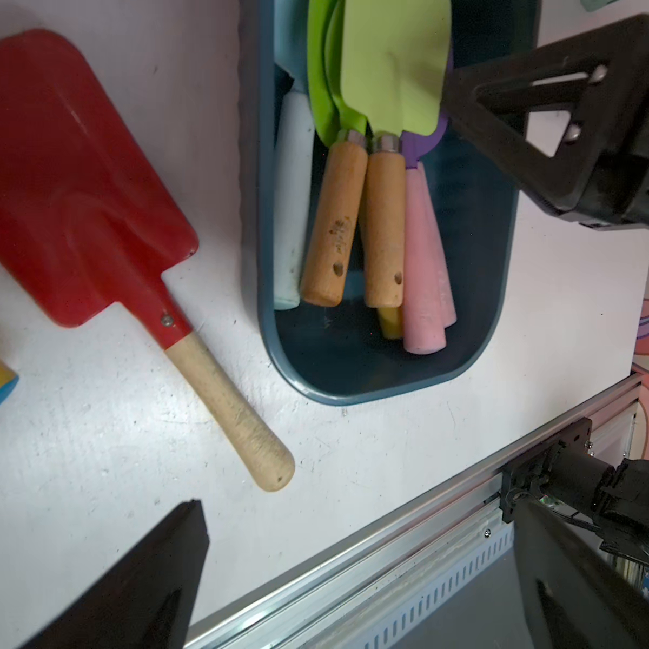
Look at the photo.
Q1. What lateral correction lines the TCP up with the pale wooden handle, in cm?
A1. left by 6.2

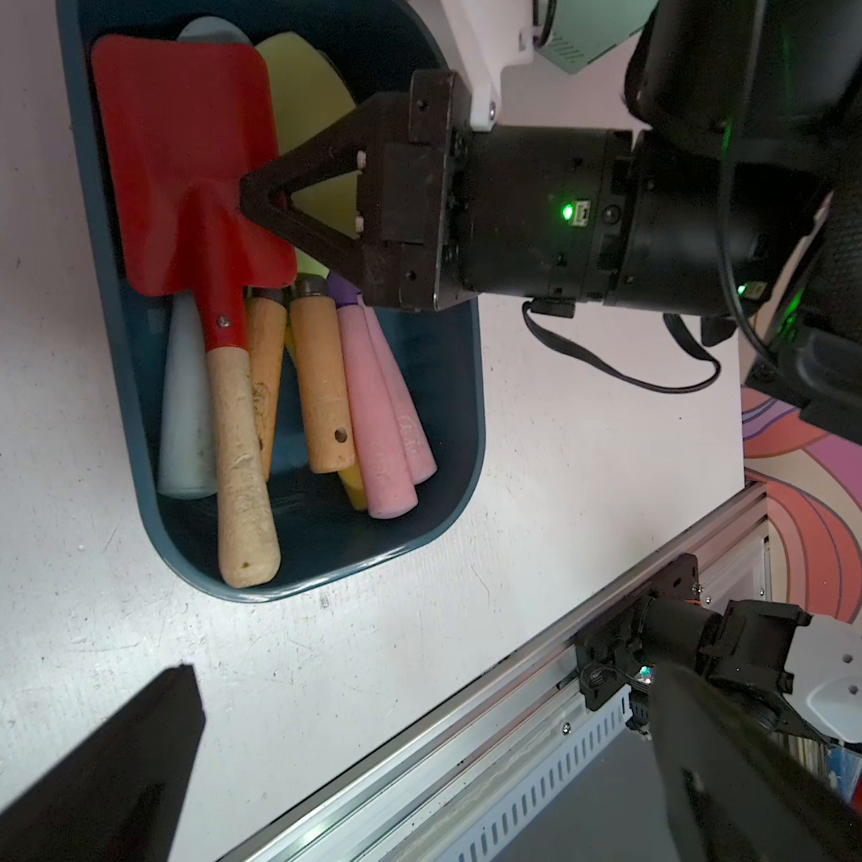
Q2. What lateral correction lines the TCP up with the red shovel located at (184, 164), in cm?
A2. left by 9.6

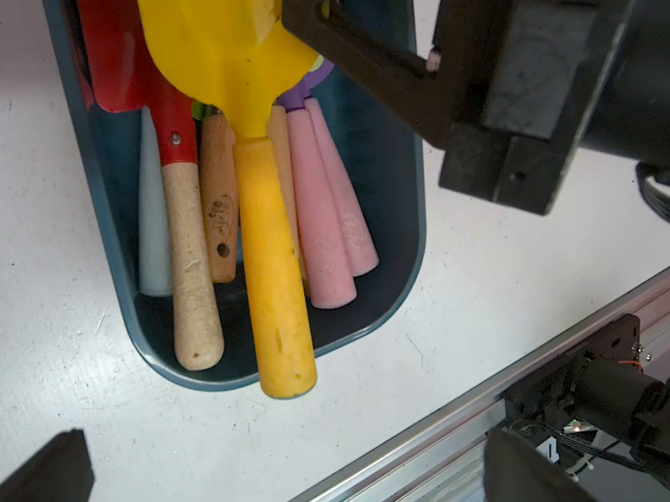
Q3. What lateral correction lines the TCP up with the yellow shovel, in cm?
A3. left by 0.5

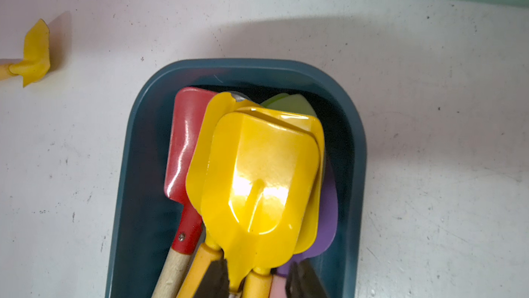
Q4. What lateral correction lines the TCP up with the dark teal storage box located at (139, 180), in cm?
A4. left by 10.1

